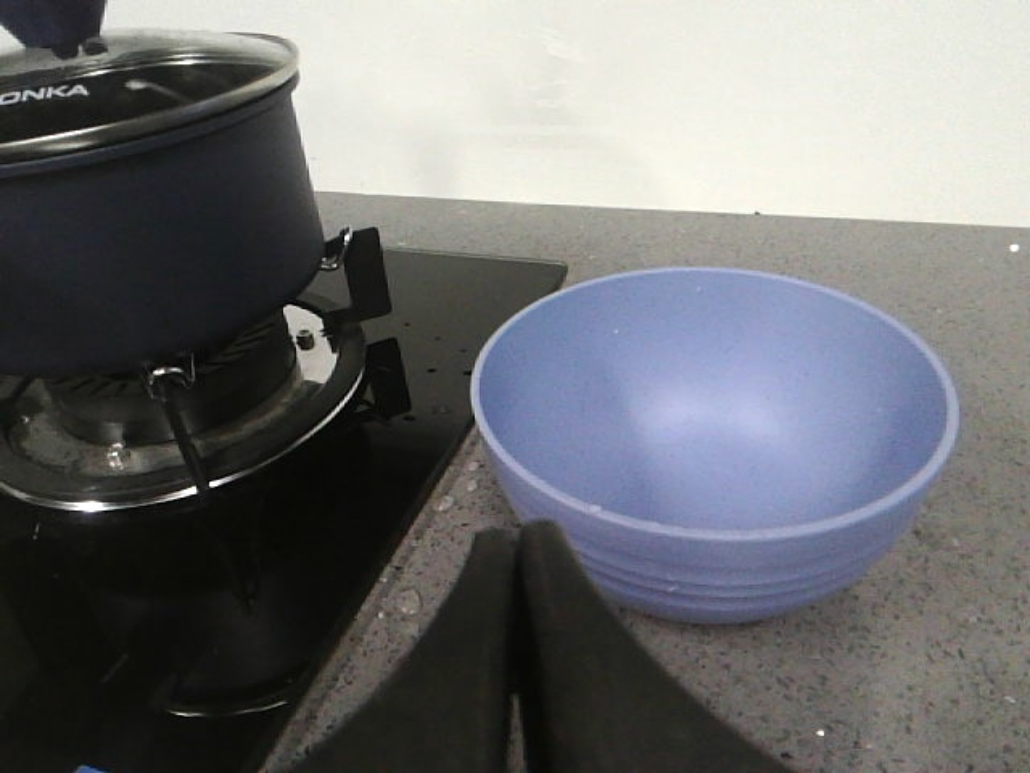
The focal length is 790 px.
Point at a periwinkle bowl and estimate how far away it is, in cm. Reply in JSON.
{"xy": [716, 427], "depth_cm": 32.1}
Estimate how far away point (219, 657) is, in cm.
25.9
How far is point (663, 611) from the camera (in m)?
0.23
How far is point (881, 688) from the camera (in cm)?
23.5
